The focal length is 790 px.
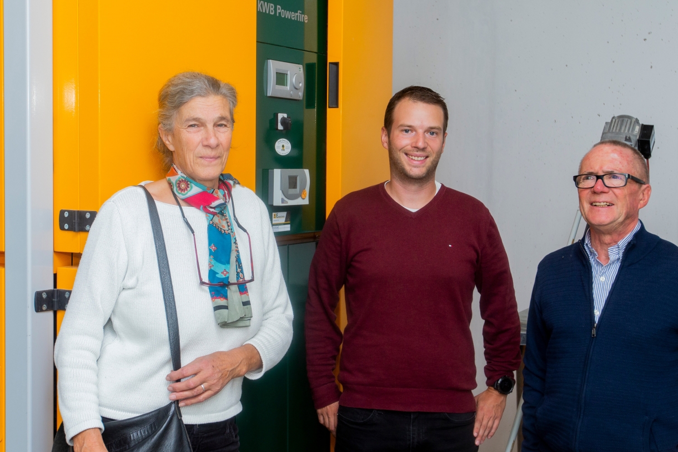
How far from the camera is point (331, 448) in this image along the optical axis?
113 inches

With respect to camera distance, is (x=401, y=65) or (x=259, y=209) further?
(x=401, y=65)

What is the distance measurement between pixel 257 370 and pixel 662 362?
96 centimetres

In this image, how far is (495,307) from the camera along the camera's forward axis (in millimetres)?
2457

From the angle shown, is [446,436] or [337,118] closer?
[446,436]

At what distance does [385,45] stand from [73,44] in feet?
4.76

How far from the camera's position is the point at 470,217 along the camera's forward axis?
239cm

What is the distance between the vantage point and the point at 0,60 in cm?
192

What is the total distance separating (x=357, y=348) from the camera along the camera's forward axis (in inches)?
92.1

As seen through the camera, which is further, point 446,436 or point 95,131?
point 446,436

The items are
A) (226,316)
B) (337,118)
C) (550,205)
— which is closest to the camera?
(226,316)

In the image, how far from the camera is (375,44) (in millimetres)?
2977

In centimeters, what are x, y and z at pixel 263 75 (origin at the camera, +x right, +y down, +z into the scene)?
(-24, -47, 247)

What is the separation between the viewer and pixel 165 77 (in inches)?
81.1

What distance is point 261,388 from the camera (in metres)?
2.48

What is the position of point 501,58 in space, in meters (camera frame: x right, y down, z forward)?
(0.84, -0.87, 4.11)

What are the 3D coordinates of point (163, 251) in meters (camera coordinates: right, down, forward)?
(-0.39, 0.06, 1.76)

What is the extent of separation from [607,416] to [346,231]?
0.91m

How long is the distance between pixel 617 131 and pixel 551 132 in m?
1.96

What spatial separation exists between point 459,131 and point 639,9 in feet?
3.44

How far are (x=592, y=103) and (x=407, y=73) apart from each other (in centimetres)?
99

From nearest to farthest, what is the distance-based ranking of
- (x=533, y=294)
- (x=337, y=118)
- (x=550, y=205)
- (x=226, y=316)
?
(x=226, y=316) < (x=533, y=294) < (x=337, y=118) < (x=550, y=205)

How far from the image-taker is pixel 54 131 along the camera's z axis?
1.95m
